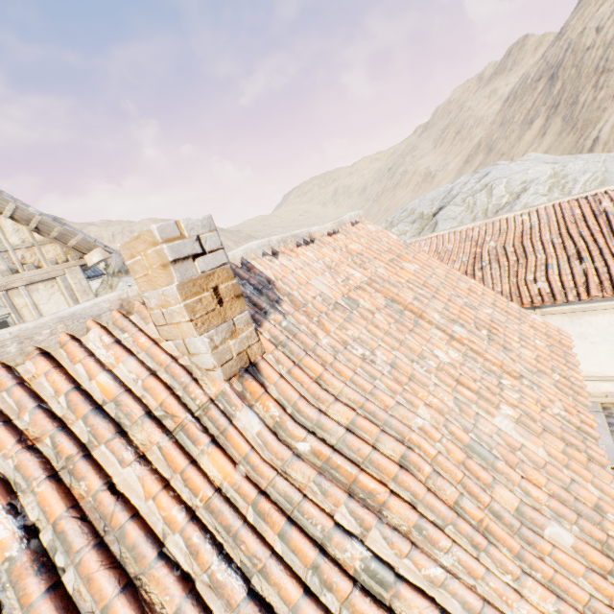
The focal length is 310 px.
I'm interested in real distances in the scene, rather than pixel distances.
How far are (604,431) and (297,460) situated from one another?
26.4ft

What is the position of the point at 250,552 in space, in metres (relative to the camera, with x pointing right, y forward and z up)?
(-0.29, 1.58, -1.27)

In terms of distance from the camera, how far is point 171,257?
6.78 ft

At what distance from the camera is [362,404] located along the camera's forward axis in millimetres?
2555

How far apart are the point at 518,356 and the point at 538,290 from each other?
11.9 ft

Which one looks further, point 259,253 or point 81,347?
point 259,253

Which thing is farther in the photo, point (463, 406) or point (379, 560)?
point (463, 406)

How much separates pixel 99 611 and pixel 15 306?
7.03m

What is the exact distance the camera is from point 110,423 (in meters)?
1.81

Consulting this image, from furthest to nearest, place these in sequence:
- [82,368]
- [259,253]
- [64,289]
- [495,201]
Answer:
[495,201] → [64,289] → [259,253] → [82,368]

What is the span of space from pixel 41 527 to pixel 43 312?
6.69 m

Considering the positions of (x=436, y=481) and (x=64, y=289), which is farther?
(x=64, y=289)

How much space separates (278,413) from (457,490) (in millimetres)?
1392

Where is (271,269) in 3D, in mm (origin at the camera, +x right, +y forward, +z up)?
(-413, 3621, 447)

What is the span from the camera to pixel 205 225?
7.61 feet

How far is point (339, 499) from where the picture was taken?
1.90 m

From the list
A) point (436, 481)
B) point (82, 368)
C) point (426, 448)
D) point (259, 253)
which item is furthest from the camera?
point (259, 253)

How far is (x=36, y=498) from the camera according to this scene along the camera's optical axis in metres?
1.47

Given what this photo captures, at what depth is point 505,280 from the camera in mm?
7453

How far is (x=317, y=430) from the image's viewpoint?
7.43ft

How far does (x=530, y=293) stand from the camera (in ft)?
22.2

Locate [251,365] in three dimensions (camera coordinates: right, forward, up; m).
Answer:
(-0.45, 2.52, -0.48)

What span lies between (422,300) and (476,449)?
7.27ft
